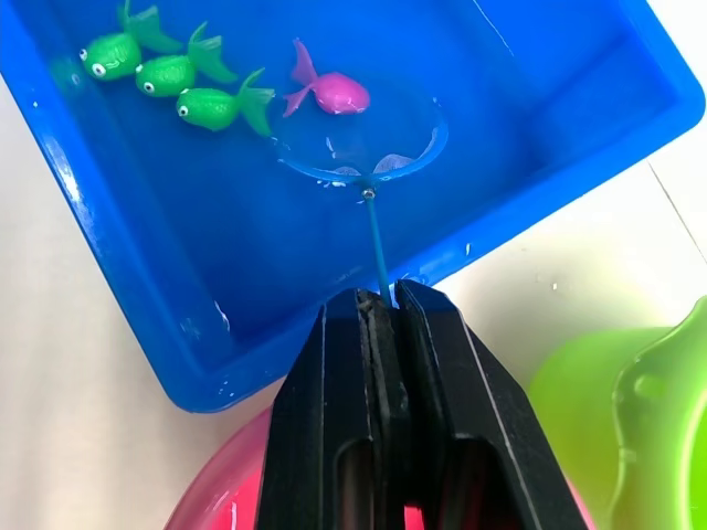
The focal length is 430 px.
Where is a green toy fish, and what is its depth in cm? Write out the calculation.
Position in the image: (162, 76)
Opposite edges: (137, 84), (220, 51)
Apparent span = sqrt((220 - 137)**2 + (84 - 51)**2) = 89 px
Physical span ~ 3.8 cm
Depth = focal length * physical span / apparent span = 430 * 3.8 / 89 = 18.4 cm
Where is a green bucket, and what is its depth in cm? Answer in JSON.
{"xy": [620, 396], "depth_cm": 13.1}
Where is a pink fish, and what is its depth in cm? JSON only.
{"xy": [339, 94], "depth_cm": 18.5}
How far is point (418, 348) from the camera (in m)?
0.068
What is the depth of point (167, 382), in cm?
10.1
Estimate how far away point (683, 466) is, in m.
0.113
